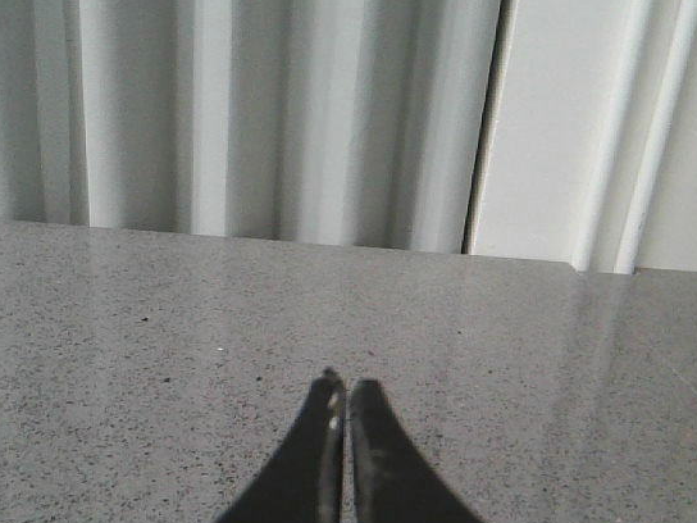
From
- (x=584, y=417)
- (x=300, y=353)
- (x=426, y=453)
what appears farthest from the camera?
(x=300, y=353)

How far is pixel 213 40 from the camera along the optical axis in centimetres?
63.1

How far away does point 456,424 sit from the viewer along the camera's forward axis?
0.405m

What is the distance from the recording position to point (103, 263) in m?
0.601

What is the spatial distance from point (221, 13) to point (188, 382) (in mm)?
382

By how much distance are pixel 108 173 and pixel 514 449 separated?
1.670ft

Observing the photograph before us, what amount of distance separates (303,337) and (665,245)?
0.462 meters

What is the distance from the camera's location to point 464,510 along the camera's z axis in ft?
0.245

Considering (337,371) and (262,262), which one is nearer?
(337,371)

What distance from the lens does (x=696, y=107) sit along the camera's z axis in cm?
66.3

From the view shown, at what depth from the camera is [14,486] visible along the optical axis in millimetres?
320

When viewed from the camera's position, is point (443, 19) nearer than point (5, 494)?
No

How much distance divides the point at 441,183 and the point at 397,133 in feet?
0.242

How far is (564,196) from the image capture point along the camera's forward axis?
69.6cm

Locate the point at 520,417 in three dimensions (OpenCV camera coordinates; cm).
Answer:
(11.5, 10.4, 42.1)

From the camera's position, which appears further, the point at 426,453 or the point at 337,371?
the point at 337,371

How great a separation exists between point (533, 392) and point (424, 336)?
0.102 meters

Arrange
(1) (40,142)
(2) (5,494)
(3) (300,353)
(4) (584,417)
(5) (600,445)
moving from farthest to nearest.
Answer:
(1) (40,142)
(3) (300,353)
(4) (584,417)
(5) (600,445)
(2) (5,494)

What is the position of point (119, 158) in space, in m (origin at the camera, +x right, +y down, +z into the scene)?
(-0.246, -0.111, 0.677)

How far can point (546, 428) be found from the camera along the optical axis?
1.349 ft

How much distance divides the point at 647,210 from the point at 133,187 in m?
0.564

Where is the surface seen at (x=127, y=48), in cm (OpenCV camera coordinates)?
(-22.5, -21.7, 63.9)

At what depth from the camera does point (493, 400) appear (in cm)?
43.7
